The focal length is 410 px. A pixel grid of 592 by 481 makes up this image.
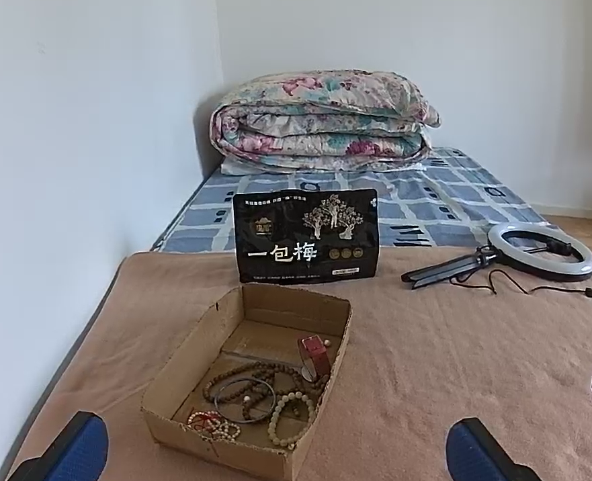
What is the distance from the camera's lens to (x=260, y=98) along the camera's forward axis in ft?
4.026

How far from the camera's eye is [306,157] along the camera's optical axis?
132.9 centimetres

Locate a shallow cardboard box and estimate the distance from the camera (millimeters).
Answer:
[205, 442], 340 millimeters

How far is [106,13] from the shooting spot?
0.652 meters

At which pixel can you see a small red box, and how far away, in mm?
(316, 355), 444 mm

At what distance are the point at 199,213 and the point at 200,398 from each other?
0.682m

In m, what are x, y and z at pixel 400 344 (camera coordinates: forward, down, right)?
(0.537, 0.138, 0.143)

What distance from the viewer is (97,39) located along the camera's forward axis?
2.076ft

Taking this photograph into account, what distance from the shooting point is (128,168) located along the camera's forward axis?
0.791m

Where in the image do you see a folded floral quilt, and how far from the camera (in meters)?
(322,123), 1.294 meters

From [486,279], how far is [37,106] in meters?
0.771

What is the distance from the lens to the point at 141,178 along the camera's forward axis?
2.809 feet

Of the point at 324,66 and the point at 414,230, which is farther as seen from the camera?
the point at 324,66

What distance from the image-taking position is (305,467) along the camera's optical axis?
0.368 m

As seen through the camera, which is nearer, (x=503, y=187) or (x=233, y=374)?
(x=233, y=374)

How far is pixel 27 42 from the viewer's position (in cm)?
43.6

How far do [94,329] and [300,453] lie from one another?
15.72 inches

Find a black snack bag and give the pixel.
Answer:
(307,237)

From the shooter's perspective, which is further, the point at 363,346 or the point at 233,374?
the point at 363,346

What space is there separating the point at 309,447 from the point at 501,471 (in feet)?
1.156

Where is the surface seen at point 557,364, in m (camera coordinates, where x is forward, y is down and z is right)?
(0.475, 0.156, 0.367)
